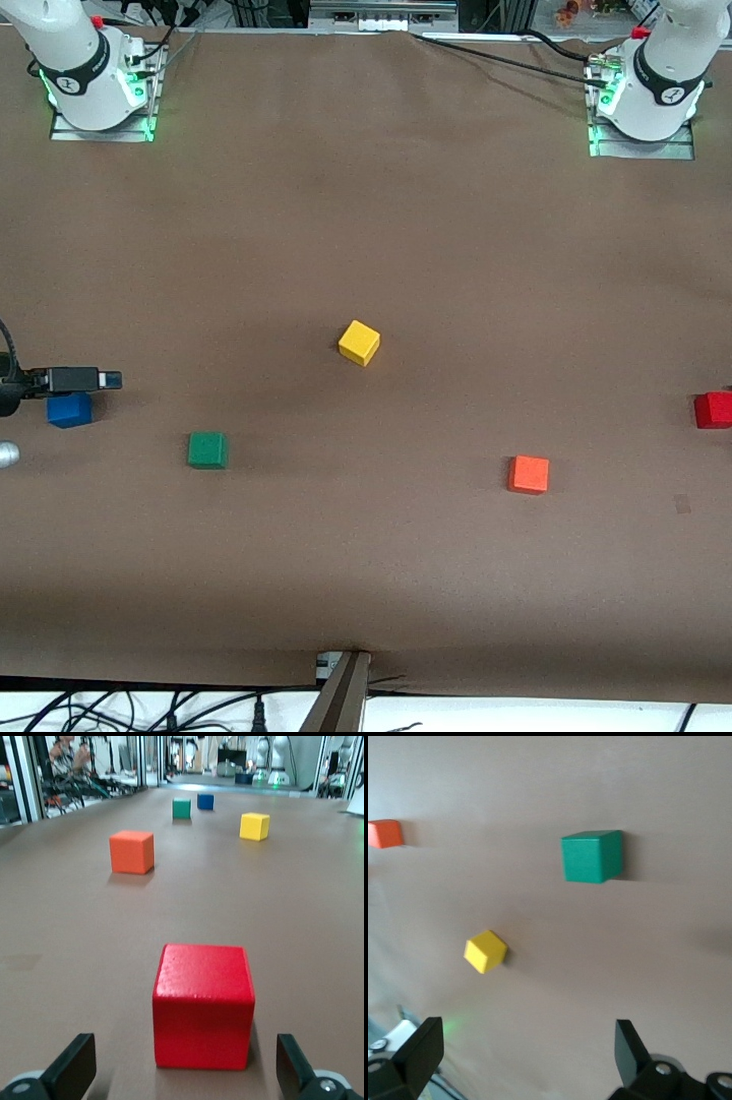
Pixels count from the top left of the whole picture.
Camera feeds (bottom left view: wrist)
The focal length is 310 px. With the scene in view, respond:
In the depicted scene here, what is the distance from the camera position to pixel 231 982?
0.493ft

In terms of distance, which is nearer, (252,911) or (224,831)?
(252,911)

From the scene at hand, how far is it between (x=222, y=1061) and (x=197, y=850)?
0.453 metres

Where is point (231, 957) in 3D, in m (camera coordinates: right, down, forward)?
(0.028, 0.022, 0.169)

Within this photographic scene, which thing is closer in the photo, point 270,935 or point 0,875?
point 270,935

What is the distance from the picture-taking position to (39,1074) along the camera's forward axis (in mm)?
157

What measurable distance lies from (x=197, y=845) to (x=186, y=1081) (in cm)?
50.1

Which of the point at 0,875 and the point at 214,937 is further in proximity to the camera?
the point at 0,875

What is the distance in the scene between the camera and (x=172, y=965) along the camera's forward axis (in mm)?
162

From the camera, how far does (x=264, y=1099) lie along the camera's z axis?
5.70 inches

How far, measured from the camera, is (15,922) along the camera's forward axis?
306 millimetres

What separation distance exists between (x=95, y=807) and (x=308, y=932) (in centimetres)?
88.5

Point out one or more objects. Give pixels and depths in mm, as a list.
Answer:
- blue block [205, 801]: 1074 mm
- red block [203, 1004]: 142 mm

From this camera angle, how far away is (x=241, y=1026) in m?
0.145

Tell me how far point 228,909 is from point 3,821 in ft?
2.115

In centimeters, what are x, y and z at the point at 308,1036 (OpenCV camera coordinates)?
(7.6, 7.2, 17.9)

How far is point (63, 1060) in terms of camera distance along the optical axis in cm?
12.6

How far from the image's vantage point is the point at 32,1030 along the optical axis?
0.185 m
